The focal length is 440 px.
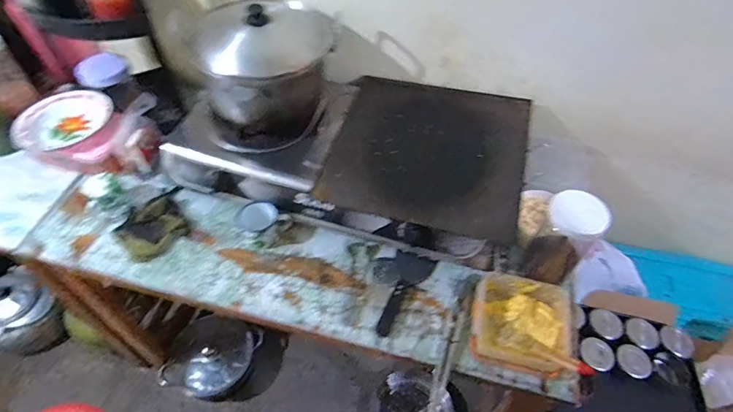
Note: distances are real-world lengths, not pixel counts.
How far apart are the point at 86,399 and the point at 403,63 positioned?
4.849 ft

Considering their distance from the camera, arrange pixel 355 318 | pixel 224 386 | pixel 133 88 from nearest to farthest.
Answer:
pixel 355 318 → pixel 133 88 → pixel 224 386

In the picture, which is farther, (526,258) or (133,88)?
(133,88)

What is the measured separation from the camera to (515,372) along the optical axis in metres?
0.751

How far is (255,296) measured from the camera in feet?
2.735

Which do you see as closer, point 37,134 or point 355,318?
point 355,318

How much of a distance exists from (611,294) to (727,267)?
42.7cm

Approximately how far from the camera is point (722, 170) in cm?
112.4

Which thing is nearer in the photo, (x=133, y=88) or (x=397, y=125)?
(x=397, y=125)

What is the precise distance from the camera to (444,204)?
840 millimetres

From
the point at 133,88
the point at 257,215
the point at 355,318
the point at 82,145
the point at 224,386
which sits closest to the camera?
the point at 355,318

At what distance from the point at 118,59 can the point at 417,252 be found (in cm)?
87.0

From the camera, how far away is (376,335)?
2.566 ft

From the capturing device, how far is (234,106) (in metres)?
0.903

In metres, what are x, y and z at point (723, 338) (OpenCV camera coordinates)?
(0.895, 0.332, 1.100)

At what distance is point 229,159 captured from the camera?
939mm

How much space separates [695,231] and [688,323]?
0.270 metres

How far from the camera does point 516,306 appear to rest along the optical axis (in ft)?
2.653

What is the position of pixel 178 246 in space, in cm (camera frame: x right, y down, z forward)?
(-38.5, 8.3, 89.8)

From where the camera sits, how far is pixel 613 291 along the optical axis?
1155 mm

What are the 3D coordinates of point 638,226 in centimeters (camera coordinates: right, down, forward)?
(78.3, 6.0, 126.4)

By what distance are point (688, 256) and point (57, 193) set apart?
1.656 m

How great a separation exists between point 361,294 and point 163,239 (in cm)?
42.3
